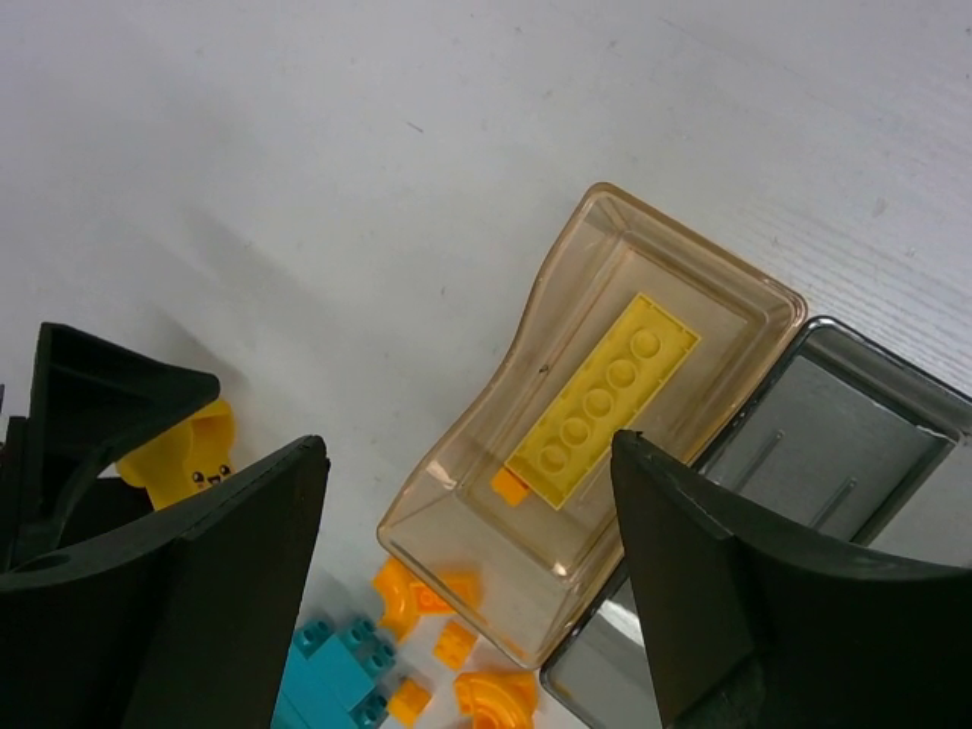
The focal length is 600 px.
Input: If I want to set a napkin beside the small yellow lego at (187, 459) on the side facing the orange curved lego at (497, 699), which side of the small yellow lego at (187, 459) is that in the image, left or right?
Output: Right
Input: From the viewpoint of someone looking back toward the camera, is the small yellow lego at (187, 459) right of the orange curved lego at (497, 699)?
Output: Yes
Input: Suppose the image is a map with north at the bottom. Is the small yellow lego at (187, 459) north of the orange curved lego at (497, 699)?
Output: No
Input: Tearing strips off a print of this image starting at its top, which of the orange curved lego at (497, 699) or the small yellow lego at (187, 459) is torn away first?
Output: The small yellow lego
